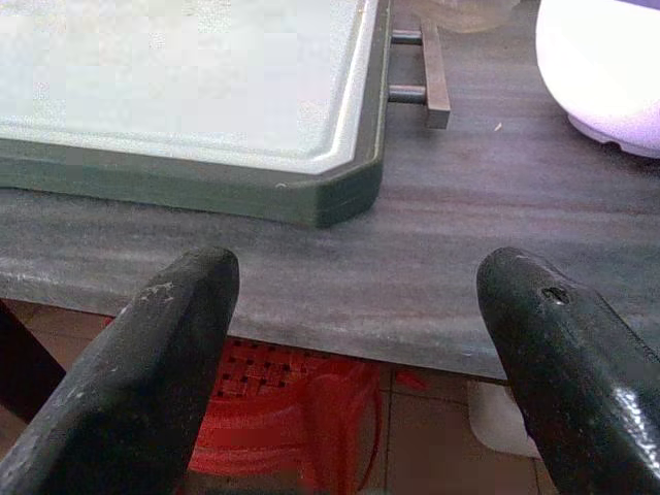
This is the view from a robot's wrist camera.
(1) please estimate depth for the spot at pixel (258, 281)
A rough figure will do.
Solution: Depth: 15 centimetres.
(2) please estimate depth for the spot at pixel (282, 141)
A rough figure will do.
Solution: Depth: 17 centimetres.
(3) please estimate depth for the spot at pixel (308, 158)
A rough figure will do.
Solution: Depth: 17 centimetres.
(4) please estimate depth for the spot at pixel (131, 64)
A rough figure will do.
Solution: Depth: 22 centimetres.
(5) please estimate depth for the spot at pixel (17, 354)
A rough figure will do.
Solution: Depth: 39 centimetres.
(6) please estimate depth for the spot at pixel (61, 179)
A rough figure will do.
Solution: Depth: 17 centimetres.
